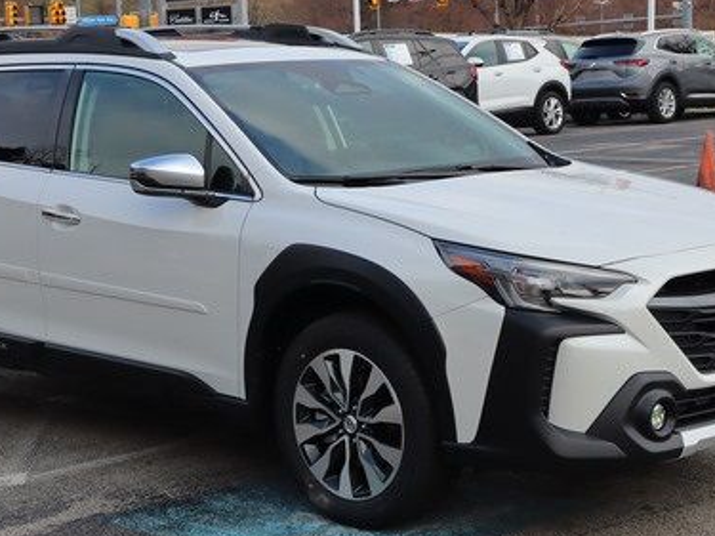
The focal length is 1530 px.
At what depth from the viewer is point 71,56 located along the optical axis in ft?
21.0

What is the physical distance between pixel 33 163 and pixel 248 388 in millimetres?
1585

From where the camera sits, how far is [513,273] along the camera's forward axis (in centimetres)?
478

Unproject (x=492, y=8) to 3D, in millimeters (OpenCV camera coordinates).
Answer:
(6642, -12733, 75075)

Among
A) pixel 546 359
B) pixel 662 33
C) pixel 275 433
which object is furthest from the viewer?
pixel 662 33

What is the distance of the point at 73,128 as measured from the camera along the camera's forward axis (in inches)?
247

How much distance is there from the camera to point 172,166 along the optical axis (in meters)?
5.49

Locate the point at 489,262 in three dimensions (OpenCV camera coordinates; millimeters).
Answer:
(414, -18, 4824)

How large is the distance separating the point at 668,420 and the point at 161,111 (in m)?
2.36

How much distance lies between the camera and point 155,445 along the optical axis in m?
6.52

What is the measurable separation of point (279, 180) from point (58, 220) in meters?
1.13

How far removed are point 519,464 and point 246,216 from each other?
1.38 m

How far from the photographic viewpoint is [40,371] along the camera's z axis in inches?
250

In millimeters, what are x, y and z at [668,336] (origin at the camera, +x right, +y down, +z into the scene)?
(976, 216, 4831)

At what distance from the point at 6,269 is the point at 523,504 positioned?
7.87 feet

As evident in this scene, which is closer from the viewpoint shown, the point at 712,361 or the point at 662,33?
the point at 712,361

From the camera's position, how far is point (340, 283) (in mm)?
5111

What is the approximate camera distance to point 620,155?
21.5 metres

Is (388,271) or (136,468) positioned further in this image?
(136,468)

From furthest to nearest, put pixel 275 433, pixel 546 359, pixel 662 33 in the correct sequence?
pixel 662 33 → pixel 275 433 → pixel 546 359

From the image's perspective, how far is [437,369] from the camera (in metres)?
4.90

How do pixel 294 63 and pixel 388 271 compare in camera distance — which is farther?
pixel 294 63

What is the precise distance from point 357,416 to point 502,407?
606 millimetres
